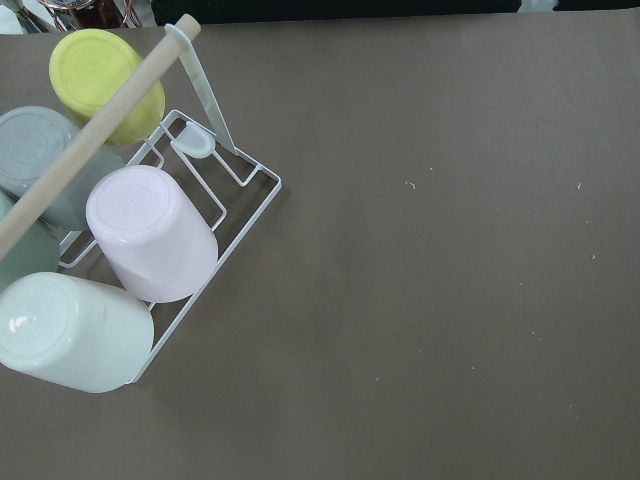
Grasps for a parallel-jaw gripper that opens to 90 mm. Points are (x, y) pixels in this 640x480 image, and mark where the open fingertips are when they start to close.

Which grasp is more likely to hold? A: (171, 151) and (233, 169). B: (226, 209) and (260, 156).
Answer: A

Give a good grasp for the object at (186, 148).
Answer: [[184, 183], [223, 137]]

